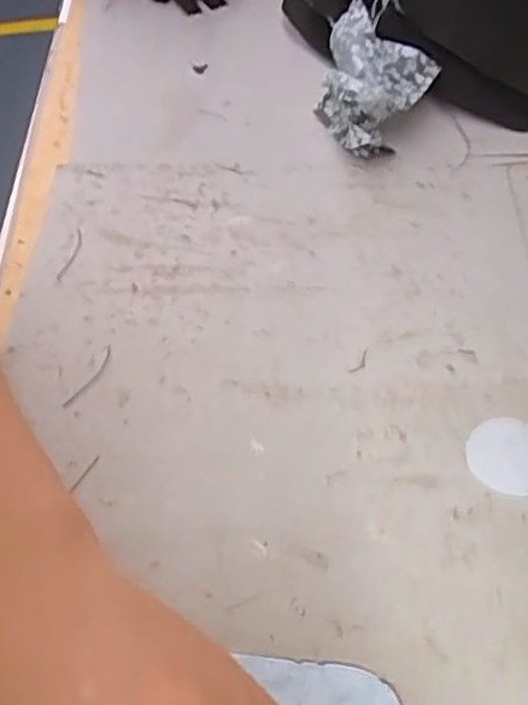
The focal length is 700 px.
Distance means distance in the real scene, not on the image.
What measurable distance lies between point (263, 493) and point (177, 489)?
0.037m

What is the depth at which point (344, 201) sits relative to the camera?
0.412 meters

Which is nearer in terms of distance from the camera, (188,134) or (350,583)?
(350,583)

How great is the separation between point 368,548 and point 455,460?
57 millimetres

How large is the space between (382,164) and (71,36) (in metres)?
0.263

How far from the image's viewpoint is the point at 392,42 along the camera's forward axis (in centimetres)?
45.2

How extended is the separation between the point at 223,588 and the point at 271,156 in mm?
269

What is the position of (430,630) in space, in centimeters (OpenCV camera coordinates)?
(6.4, 10.6, 26.4)

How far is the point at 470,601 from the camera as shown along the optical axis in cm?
27.0

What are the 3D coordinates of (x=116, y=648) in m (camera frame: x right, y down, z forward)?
(-0.043, 0.087, 0.205)

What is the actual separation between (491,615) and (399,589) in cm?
3.6

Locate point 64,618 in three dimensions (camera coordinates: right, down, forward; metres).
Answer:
(-0.059, 0.079, 0.209)

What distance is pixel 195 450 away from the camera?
0.319 metres

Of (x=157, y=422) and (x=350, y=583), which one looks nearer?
(x=350, y=583)

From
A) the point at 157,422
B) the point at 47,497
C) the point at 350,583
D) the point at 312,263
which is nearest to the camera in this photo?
the point at 47,497

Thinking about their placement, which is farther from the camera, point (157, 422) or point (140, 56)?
point (140, 56)

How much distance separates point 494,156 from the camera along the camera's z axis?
1.422 feet

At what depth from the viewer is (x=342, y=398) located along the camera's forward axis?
1.090 feet

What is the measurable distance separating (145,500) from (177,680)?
0.357ft

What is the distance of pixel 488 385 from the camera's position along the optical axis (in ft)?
1.085

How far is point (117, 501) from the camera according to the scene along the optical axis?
0.991 ft

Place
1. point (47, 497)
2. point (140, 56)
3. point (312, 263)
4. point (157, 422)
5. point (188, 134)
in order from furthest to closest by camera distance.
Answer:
point (140, 56)
point (188, 134)
point (312, 263)
point (157, 422)
point (47, 497)

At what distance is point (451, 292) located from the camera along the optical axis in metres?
0.366
